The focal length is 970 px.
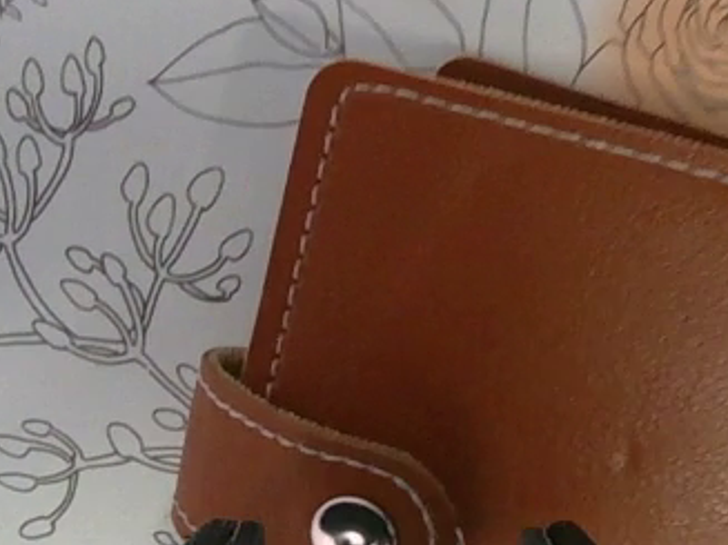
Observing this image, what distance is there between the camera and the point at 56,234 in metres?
0.132

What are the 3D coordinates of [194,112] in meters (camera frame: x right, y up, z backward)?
(-0.022, 0.021, -0.126)

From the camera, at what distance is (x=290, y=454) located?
0.354 feet

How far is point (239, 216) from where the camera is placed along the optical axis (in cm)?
12.7

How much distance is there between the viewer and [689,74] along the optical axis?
0.115 meters

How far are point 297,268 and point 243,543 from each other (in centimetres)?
3.1

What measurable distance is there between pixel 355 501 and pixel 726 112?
64 millimetres

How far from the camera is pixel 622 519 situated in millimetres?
109

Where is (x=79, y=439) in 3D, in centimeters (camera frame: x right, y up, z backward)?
(-4.0, -2.3, -13.7)

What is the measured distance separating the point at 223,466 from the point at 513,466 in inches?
1.31

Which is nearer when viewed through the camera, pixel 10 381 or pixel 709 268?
pixel 709 268

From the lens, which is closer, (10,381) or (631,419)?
(631,419)

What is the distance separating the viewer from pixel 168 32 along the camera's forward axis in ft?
0.407

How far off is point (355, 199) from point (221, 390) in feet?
0.090

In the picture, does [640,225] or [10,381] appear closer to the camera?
[640,225]

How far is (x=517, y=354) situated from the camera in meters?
0.107

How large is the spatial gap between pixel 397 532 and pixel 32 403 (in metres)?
0.060

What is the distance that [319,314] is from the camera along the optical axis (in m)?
0.110

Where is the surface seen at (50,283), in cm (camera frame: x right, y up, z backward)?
(-4.3, -0.1, -13.3)

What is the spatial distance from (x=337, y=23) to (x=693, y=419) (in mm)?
64

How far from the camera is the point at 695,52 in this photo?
4.51 inches
